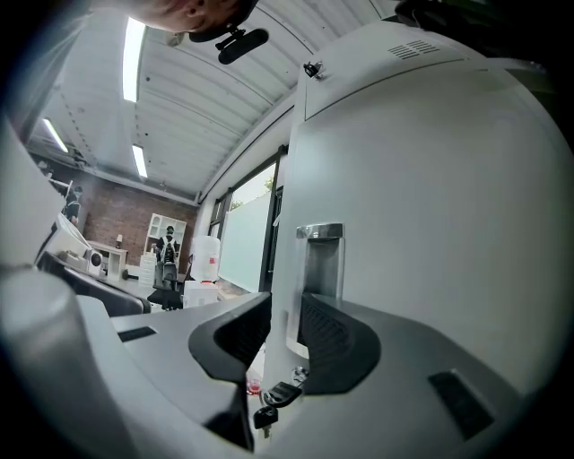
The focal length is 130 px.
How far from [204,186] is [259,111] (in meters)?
2.748

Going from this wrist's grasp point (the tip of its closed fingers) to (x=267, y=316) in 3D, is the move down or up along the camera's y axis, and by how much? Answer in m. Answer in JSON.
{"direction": "down", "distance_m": 0.019}

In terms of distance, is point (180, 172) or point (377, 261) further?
point (180, 172)

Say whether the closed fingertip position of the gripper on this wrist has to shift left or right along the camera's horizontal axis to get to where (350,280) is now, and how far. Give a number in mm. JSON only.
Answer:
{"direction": "right", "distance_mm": 62}

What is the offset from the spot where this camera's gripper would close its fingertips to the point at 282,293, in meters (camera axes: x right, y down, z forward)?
(0.004, 0.018, 0.026)

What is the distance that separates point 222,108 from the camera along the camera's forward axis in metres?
1.321

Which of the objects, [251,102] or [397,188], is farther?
[251,102]

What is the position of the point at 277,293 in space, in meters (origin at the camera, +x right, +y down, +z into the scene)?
(-0.009, 0.074, 0.139)

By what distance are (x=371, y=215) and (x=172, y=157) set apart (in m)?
3.458

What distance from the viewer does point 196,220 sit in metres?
3.610

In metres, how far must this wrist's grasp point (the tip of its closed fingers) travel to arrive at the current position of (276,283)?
0.040

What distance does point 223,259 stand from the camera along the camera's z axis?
7.486 ft

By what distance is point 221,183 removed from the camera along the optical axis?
2.685m

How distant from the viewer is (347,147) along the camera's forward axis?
0.382ft

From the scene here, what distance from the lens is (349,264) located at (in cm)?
9.3

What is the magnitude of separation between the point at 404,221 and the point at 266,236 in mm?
1266

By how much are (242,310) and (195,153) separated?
303.1 centimetres

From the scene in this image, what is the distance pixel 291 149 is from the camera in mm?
191

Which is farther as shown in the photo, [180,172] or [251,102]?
[180,172]

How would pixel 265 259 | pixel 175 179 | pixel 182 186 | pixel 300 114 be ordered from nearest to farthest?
pixel 300 114, pixel 265 259, pixel 175 179, pixel 182 186

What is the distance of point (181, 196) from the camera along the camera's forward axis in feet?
11.011

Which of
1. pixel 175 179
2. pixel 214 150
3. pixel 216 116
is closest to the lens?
pixel 216 116

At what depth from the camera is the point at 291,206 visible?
6.13 inches

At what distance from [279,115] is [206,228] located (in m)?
3.101

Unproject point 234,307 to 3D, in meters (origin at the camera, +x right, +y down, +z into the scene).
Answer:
(-0.031, 0.049, 0.071)

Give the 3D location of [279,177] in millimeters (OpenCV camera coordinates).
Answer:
(-76, -562, 1489)

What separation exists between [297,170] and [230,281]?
87.18 inches
